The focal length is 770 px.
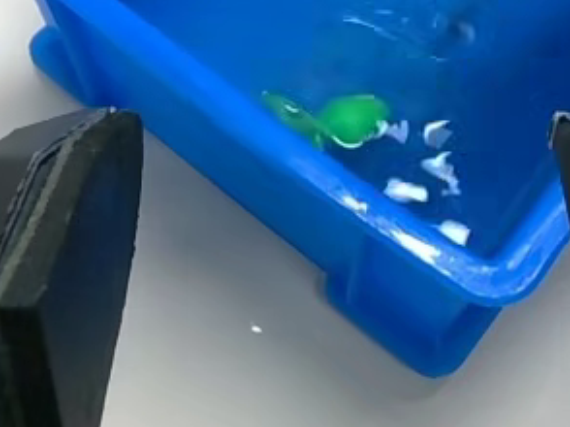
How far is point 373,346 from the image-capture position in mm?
227

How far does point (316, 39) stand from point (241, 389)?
0.388 feet

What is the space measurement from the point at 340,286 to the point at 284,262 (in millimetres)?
20

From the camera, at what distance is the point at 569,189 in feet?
0.305

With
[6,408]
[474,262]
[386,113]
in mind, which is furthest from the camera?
[386,113]

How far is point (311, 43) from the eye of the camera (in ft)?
0.851

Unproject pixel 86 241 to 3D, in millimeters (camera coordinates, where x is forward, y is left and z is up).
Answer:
(71, 18, -3)

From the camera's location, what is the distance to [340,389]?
0.733 feet

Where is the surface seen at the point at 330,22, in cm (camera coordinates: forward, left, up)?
(26.3, -1.6, 6.7)

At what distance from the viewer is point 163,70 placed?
0.590 ft

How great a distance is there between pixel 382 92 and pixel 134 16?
9.4cm

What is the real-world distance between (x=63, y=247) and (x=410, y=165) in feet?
0.602

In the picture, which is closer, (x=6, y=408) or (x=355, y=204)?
(x=6, y=408)

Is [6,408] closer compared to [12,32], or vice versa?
[6,408]

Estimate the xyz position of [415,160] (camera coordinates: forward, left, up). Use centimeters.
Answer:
(23.8, -4.1, 1.7)

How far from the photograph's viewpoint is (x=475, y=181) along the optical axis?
23.5 centimetres

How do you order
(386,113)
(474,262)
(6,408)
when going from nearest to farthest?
(6,408)
(474,262)
(386,113)

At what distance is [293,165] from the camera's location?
6.72 inches

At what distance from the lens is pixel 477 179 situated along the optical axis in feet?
0.771

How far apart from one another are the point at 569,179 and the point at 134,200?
53 mm

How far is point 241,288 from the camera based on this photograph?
233mm
